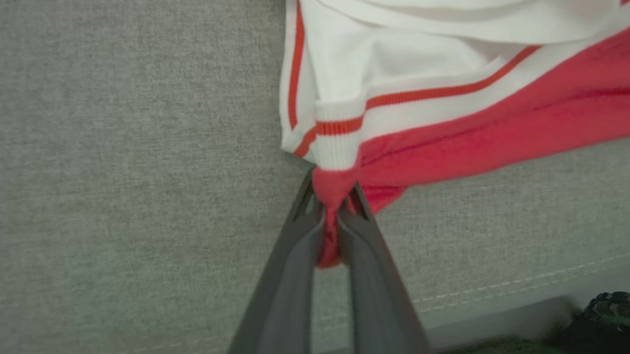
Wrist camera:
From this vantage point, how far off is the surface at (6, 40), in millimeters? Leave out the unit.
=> 107
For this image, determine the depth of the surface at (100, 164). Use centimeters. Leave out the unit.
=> 11.0
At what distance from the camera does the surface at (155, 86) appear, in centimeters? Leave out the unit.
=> 11.2
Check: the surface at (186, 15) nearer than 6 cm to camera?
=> no
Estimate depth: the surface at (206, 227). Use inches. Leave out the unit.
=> 4.5
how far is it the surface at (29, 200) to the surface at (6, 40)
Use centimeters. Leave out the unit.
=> 6.3
